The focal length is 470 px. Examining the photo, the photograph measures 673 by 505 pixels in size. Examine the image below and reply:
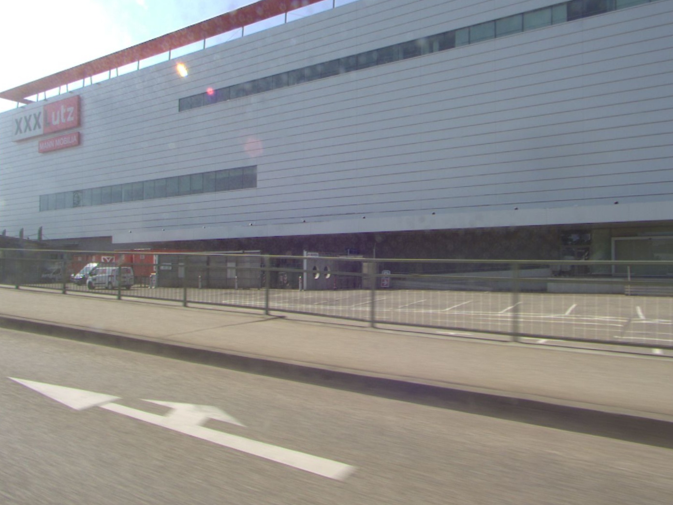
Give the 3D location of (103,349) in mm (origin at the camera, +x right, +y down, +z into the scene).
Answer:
(-3668, 1464, 7465)

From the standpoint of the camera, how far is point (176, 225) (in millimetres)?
59790

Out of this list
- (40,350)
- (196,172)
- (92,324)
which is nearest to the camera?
(40,350)

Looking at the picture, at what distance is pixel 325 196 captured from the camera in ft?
160

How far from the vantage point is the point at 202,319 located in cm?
933

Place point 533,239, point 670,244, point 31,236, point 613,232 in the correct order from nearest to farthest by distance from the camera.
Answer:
1. point 670,244
2. point 613,232
3. point 533,239
4. point 31,236

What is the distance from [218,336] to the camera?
24.8 ft

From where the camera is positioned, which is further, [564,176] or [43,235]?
[43,235]

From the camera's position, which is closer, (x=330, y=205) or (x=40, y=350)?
(x=40, y=350)

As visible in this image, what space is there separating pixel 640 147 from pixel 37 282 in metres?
38.7

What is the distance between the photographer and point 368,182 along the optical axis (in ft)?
152

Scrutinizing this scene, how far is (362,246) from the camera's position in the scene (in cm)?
4730

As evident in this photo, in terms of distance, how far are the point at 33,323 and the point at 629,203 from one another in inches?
1518

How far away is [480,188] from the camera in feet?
134

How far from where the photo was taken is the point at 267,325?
8.83 metres

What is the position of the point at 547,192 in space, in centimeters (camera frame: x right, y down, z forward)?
(1699, -464, 3830)

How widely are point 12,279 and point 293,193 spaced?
120 feet

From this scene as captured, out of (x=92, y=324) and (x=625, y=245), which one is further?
(x=625, y=245)

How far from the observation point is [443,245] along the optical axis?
142ft

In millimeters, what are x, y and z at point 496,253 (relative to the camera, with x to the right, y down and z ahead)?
(13800, 109, 40822)

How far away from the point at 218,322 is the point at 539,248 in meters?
35.7

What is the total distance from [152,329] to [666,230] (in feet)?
125

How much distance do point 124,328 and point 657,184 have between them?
38328 millimetres
